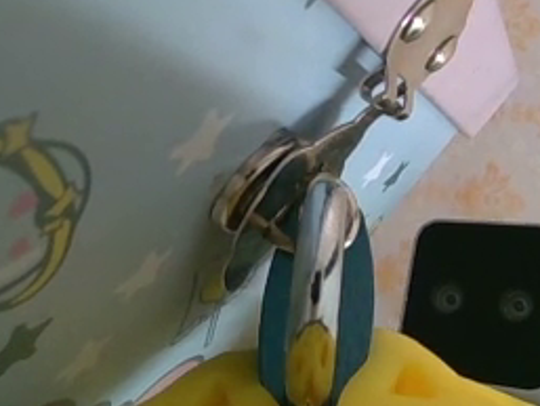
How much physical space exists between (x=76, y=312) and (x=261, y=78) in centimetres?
3.2

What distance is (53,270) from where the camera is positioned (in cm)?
8.5

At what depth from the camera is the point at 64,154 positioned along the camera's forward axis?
0.07 m

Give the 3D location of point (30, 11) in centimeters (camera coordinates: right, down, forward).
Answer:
(-1.8, -1.5, 6.2)

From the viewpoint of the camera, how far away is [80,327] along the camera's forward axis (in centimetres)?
9.5

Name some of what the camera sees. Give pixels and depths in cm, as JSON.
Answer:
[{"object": "padlock", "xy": [303, 322], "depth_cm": 8.3}]

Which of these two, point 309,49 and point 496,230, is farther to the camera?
point 496,230

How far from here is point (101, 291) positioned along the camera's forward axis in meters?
0.09

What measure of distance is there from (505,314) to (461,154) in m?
0.47

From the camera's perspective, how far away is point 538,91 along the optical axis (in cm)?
64.7

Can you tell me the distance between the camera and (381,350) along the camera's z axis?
3.65 inches

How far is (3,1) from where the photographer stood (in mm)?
60

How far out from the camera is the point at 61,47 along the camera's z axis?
2.62 inches

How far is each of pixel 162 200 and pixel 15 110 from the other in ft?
0.09

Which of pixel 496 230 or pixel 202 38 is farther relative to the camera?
pixel 496 230

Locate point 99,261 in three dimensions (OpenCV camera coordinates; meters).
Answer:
(-0.018, 0.006, 0.090)
